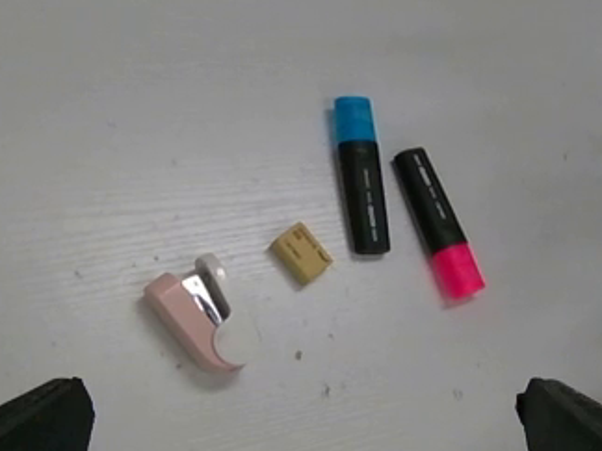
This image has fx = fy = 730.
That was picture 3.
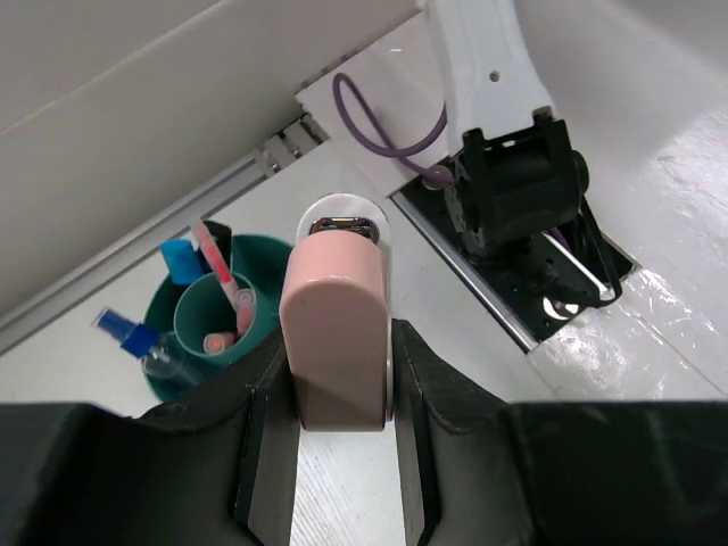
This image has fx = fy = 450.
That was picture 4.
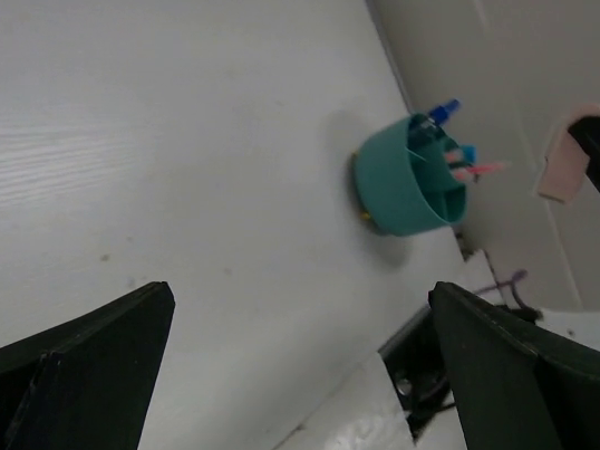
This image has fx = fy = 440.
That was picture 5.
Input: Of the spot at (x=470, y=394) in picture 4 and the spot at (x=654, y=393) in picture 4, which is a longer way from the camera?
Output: the spot at (x=654, y=393) in picture 4
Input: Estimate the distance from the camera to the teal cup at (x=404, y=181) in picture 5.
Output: 50.3 cm
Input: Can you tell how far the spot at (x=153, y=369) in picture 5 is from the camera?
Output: 13.3 cm
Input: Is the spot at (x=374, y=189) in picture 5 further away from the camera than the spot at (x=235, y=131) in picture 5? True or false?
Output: true
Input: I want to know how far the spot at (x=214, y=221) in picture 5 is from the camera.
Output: 40.3 cm
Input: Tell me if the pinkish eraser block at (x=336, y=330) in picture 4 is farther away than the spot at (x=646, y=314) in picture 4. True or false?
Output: false
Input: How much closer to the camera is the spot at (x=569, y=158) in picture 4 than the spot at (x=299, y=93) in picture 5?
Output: 27.0 cm
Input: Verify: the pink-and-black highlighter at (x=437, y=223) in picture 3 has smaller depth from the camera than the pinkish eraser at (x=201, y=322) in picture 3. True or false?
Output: false
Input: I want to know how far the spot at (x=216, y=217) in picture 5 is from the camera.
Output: 40.6 cm
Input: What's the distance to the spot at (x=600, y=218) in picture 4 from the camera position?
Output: 40.6 cm
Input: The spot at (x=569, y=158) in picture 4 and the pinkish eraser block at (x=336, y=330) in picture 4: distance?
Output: 24.3 cm
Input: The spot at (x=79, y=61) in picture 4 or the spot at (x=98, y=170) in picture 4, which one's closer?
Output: the spot at (x=79, y=61) in picture 4
